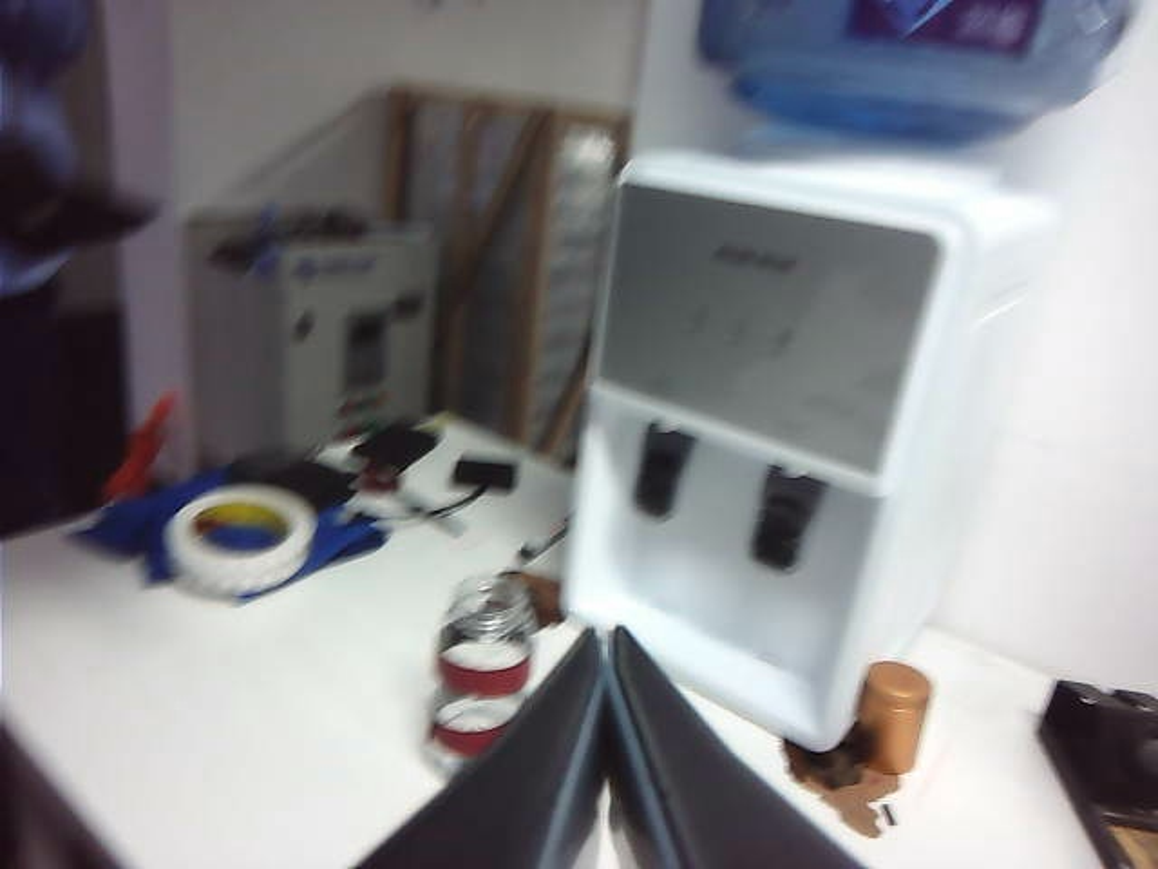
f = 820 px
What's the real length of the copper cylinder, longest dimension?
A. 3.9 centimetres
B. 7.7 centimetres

B

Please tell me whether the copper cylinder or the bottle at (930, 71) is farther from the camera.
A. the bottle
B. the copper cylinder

B

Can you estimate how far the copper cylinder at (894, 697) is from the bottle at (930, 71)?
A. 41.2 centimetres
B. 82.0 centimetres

A

